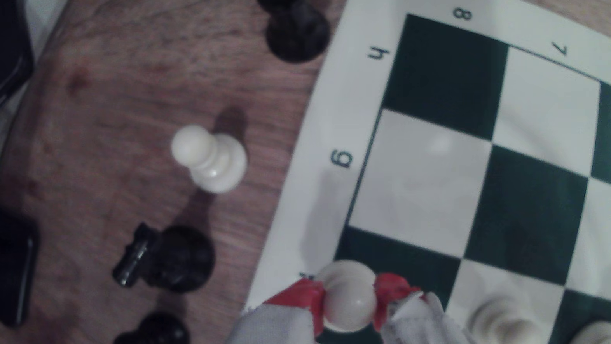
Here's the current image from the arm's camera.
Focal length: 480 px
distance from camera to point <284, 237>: 5.8 in
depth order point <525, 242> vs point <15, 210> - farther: point <15, 210>
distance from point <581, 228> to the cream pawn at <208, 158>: 4.7 in
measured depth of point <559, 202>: 5.3 in
